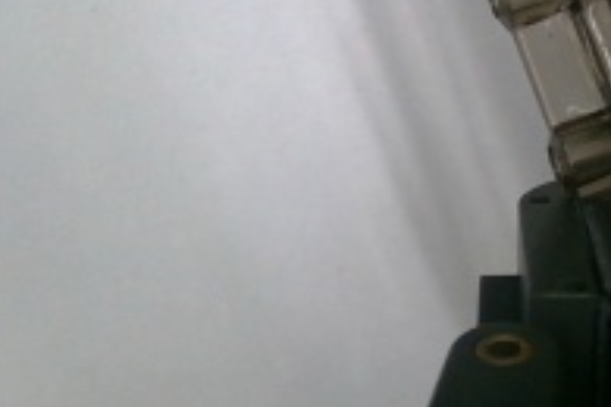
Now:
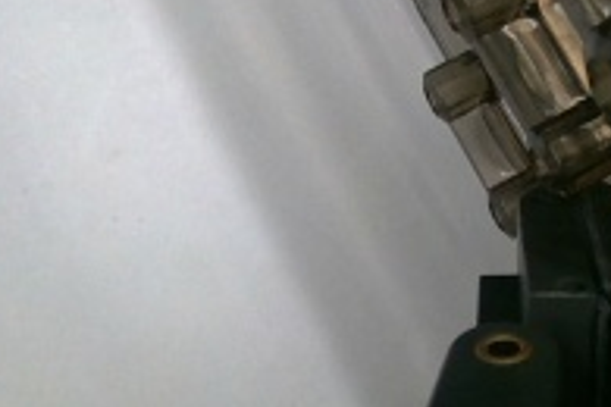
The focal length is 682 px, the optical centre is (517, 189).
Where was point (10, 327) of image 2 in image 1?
[264, 173]
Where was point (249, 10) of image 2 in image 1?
out of view
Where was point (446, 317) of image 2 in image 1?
out of view
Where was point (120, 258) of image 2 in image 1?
[359, 125]
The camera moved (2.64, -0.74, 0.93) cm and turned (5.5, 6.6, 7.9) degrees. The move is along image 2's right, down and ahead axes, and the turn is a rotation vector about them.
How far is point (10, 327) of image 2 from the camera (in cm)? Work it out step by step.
Same point in image 1: (264, 173)
Lens distortion: small
Corrected for the turn = (264, 173) rotated by (-5.5, -6.6, -7.9) degrees = (174, 282)
Disparity in x = 174 - 10 = 164 px
Pixels from centre = 174 - 517 = -343 px
Depth = (focal length × move right - pixels from centre × move ahead) / disparity = (682 × 2.64 - (-343) × 0.93) / 164 = (1800.48 - (-318.99)) / 164 = 2119.47 / 164 = 12.9 cm
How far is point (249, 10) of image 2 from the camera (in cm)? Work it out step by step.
Same point in image 1: out of view, so can't triangulate
Estimated depth ≈ 14.3 cm
